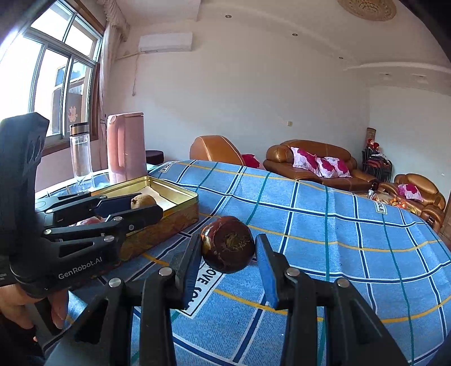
Quick check: the dark brown rough-skinned round fruit at (x=227, y=240) wider than 2.2 inches?
=> no
Now determine: the dark brown rough-skinned round fruit at (x=227, y=240) or the pink jug at (x=126, y=127), which is farther from the camera?
=> pink jug
